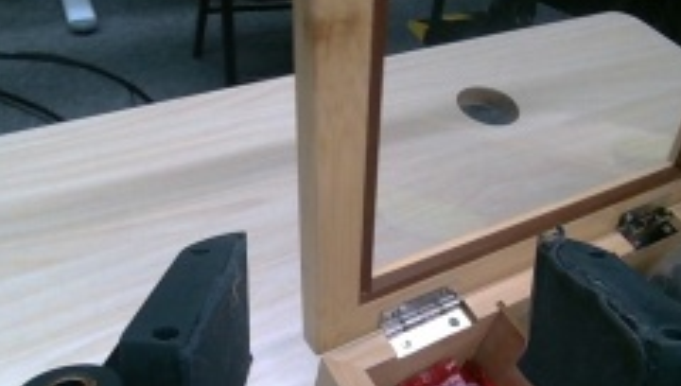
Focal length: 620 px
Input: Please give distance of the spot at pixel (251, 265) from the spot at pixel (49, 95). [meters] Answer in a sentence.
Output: From the spot at pixel (251, 265) to the spot at pixel (49, 95) it is 1.240 meters.
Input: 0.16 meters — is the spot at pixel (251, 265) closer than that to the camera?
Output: No
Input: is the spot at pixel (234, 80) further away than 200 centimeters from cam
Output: No
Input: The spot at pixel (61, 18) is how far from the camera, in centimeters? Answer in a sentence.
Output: In camera coordinates, the spot at pixel (61, 18) has a depth of 162.5 centimeters.
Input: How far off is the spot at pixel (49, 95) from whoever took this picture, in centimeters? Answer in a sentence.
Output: The spot at pixel (49, 95) sits 139.9 centimeters from the camera.
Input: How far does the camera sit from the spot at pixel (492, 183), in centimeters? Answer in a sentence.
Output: The spot at pixel (492, 183) has a depth from the camera of 25.1 centimeters.
